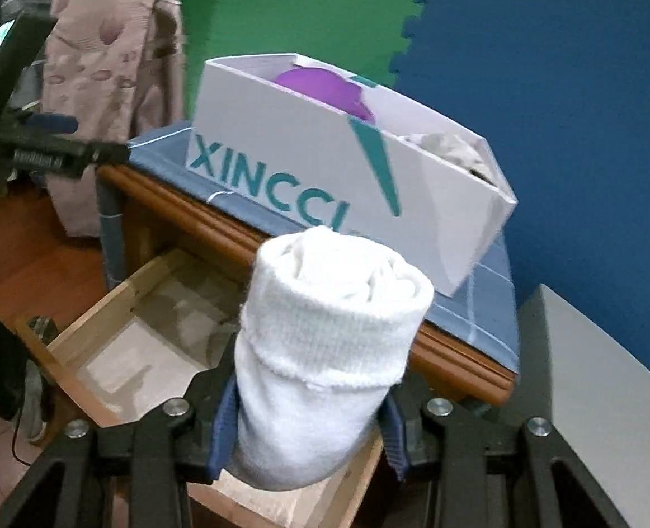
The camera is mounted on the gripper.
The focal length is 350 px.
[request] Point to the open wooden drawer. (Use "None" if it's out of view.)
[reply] (100, 338)
